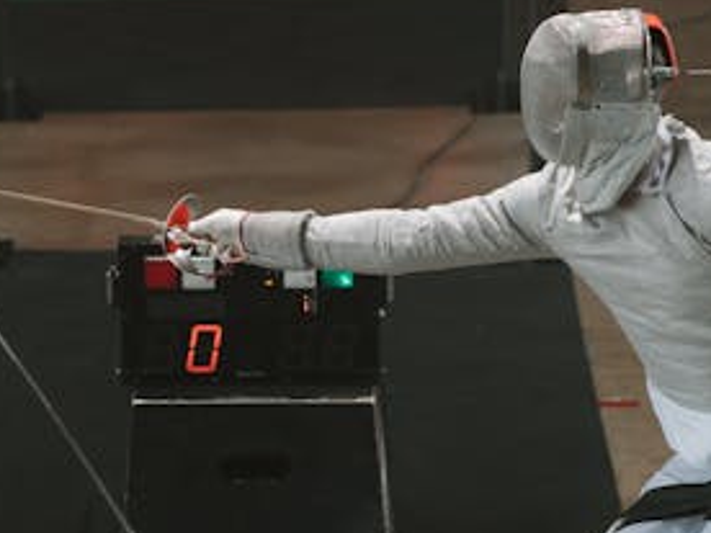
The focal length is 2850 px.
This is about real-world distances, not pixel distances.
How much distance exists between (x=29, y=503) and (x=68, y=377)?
2.62 feet

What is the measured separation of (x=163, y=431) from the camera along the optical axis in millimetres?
7068

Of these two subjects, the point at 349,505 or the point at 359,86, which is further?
the point at 359,86

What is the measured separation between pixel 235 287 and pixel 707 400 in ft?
5.73

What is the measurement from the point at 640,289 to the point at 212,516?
175 cm

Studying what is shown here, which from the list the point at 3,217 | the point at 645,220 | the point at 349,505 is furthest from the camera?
the point at 3,217

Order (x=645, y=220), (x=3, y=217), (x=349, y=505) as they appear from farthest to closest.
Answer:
(x=3, y=217) > (x=349, y=505) > (x=645, y=220)

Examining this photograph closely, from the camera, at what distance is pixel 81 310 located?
904 cm

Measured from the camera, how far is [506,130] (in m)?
10.9

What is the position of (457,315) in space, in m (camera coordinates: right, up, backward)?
(0.32, -0.15, -9.04)

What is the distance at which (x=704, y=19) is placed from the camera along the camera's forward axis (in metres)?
12.2

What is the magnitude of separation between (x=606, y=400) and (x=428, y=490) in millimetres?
799

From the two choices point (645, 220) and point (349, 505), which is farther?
point (349, 505)

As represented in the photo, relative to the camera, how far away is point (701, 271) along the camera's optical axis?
18.0ft

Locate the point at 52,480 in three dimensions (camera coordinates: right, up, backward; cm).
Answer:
(-84, -60, -792)

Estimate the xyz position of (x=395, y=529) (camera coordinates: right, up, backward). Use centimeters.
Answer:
(11, -70, -765)

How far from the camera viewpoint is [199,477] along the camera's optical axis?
23.0 ft

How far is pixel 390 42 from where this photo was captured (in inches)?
474

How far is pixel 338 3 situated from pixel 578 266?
23.0 ft

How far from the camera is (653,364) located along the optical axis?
225 inches

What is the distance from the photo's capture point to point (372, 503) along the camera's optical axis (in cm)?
696

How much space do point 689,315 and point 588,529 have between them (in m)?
2.17

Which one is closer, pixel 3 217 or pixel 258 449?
pixel 258 449
